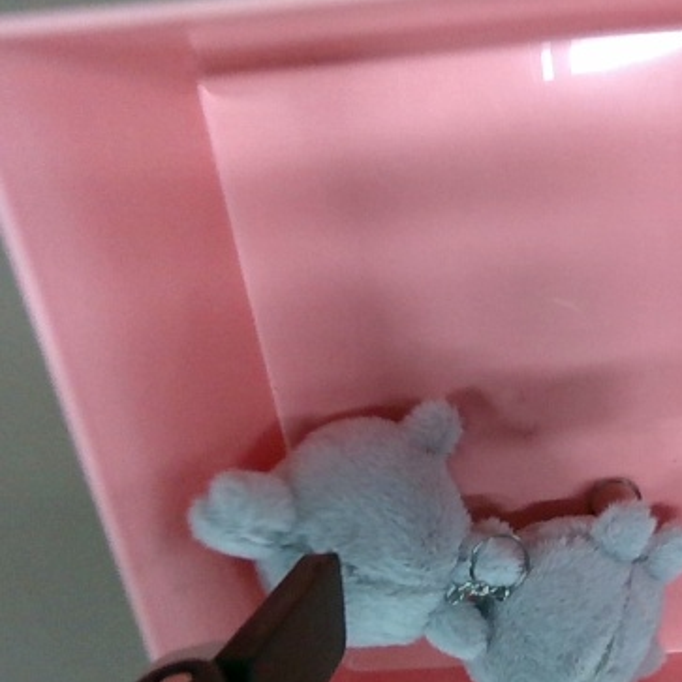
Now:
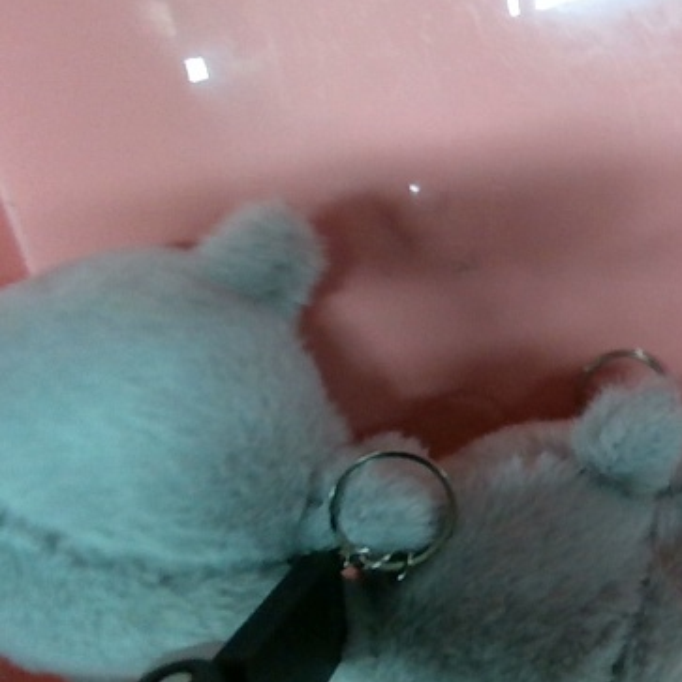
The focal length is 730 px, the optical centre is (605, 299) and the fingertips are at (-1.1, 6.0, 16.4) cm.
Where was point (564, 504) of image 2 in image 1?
[587, 564]
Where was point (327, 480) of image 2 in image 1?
[469, 548]
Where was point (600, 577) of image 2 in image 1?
[603, 602]
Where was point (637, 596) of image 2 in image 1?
[620, 612]
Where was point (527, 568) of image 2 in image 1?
[568, 595]
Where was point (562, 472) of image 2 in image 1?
[587, 547]
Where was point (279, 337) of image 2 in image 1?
[445, 472]
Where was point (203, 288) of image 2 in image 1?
[411, 447]
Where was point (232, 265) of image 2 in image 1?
[423, 434]
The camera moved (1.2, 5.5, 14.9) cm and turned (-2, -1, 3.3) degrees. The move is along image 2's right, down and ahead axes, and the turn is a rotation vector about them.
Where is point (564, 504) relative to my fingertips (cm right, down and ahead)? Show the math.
Match in image 1: (587, 564)
Lens distortion: small
Without the rotation = (587, 564) rotated by (2, 1, -3.3) degrees = (614, 536)
Parallax in x = 614 − 564 = 50 px
Pixels from centre = 614 − 605 = 9 px
Depth = (focal length × move right − pixels from centre × move ahead) ÷ parallax = (730 × 1.2 − 9 × 14.9) ÷ 50 = (876 − 134.1) ÷ 50 = 741.9 ÷ 50 = 14.8 cm
Right of the camera = (x − centre x) × depth ÷ focal length = (564 − 605) × 14.8 ÷ 730 = -0.8 cm
Down from the camera = (y − centre y) × depth ÷ focal length = (504 − 299) × 14.8 ÷ 730 = 4.2 cm
Offset = (right, down, depth) − fingertips = (-0.8, 4.2, 14.8) − (-1.1, 6.0, 16.4) = (0.3, -1.8, -1.6) cm
Between the fingers? no
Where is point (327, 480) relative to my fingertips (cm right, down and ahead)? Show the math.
Match in image 1: (469, 548)
Lens distortion: small
Without the rotation = (469, 548) rotated by (2, 1, -3.3) degrees = (497, 526)
Parallax in x = 497 − 327 = 170 px
Pixels from centre = 497 − 605 = -108 px
Depth = (focal length × move right − pixels from centre × move ahead) ÷ parallax = (730 × 1.2 − (-108) × 14.9) ÷ 170 = (876 − (-1609.2)) ÷ 170 = 2485.2 ÷ 170 = 14.6 cm
Right of the camera = (x − centre x) × depth ÷ focal length = (327 − 605) × 14.6 ÷ 730 = -5.6 cm
Down from the camera = (y − centre y) × depth ÷ focal length = (480 − 299) × 14.6 ÷ 730 = 3.6 cm
Offset = (right, down, depth) − fingertips = (-5.6, 3.6, 14.6) − (-1.1, 6.0, 16.4) = (-4.5, -2.4, -1.8) cm
Between the fingers? no
